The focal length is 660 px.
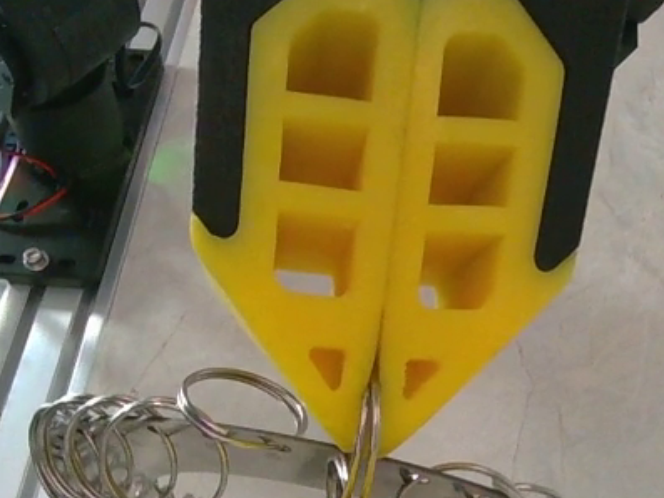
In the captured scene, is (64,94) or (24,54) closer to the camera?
(24,54)

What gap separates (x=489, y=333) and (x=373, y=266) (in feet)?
0.060

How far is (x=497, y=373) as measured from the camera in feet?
1.149

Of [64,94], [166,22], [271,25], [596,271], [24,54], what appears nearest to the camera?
[271,25]

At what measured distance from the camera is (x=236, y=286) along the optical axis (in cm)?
8.3

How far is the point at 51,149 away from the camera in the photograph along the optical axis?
1.253 ft

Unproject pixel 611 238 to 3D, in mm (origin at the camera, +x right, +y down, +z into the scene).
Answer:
(174, -7, 408)

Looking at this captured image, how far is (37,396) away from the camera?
1.095 ft

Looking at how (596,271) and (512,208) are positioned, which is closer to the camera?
(512,208)

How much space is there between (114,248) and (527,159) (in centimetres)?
34.4

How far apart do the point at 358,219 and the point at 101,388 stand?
0.964 feet

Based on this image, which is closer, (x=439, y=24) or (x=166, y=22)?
(x=439, y=24)

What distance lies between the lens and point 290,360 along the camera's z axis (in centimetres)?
8.5

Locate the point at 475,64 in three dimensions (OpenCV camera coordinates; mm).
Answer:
(18, -23, 84)

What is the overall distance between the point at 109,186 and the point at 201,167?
34.8 cm

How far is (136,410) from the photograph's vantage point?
0.120 m

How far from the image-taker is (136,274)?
0.380m

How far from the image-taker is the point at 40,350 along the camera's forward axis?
13.78 inches

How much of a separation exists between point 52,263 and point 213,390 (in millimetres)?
120

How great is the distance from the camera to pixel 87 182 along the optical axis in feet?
1.325

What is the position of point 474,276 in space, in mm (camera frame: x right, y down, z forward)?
(19, 4, 90)

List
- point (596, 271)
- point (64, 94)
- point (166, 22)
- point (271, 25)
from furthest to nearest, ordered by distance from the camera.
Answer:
point (166, 22) > point (596, 271) > point (64, 94) > point (271, 25)
